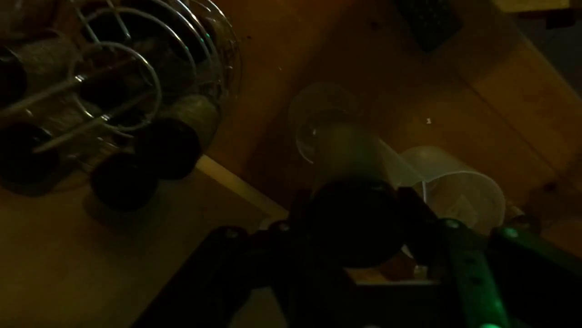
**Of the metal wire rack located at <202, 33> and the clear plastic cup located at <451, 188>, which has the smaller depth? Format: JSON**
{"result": "metal wire rack"}

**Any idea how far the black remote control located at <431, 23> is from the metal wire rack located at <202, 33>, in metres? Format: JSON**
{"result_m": 0.268}

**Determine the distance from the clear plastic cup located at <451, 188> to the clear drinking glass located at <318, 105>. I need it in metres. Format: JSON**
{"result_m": 0.210}

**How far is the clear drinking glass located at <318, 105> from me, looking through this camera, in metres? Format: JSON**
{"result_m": 0.438}

